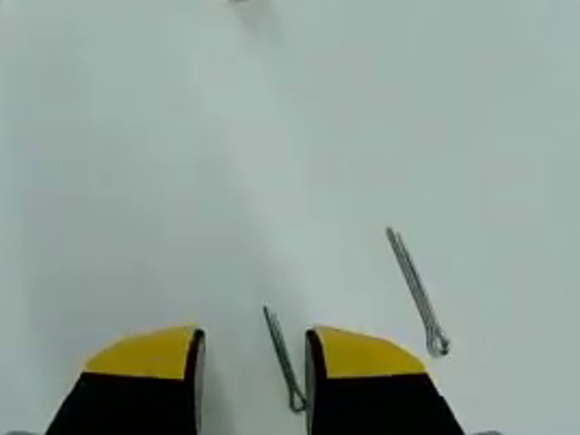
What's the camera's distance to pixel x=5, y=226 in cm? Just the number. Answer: 15.4
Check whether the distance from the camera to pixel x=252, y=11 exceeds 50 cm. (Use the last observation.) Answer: no
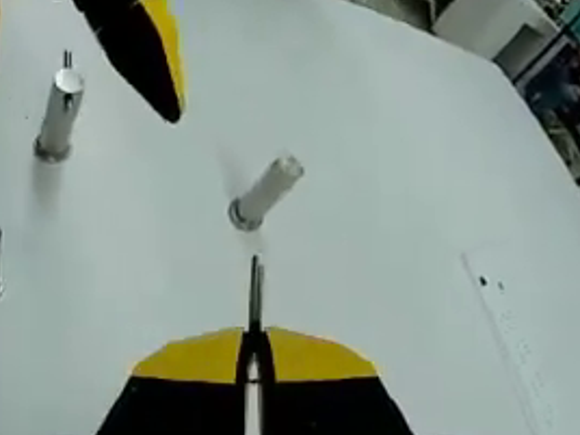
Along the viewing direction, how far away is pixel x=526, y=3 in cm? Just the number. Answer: 288.8
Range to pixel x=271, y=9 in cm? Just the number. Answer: 52.5
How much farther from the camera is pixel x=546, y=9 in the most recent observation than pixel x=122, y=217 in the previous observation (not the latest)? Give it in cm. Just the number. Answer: 330.9
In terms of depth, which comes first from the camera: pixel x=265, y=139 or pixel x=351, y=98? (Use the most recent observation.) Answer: pixel x=265, y=139
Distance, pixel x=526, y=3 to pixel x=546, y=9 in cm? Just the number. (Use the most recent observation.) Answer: 86.9
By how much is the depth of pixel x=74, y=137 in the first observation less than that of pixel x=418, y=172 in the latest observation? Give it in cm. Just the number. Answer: 33.5
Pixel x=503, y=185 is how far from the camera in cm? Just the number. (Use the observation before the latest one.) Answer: 18.6
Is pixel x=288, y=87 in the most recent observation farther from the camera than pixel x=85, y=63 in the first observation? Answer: yes
